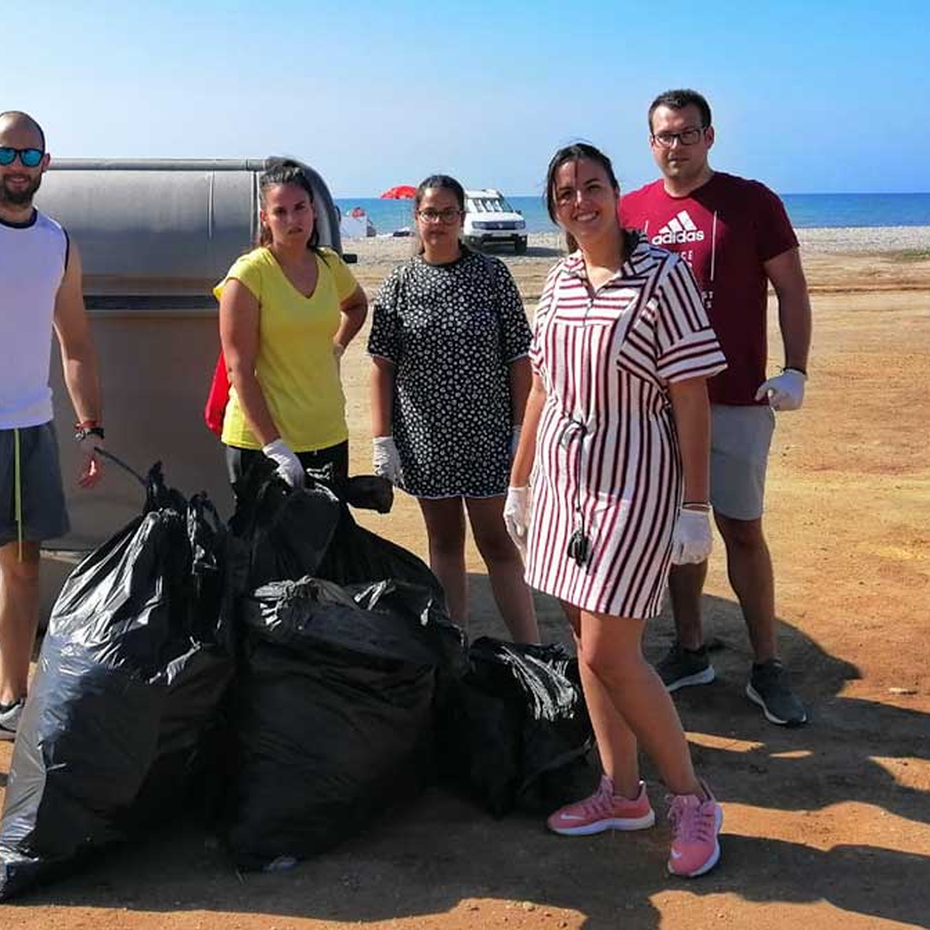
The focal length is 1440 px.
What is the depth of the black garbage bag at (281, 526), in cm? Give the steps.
Endpoints: (260, 460), (260, 586)
Real size: about 31.9 cm
Apparent size = 586 - 460 = 126 px
Distance = focal length * real size / apparent size = 1440 * 31.9 / 126 = 364.6 cm
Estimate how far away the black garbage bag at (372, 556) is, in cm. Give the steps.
Endpoints: (324, 554), (444, 600)
Real size: about 33.7 cm
Apparent size = sqrt((444 - 324)^2 + (600 - 554)^2) = 129 px
Distance = focal length * real size / apparent size = 1440 * 33.7 / 129 = 376.2 cm
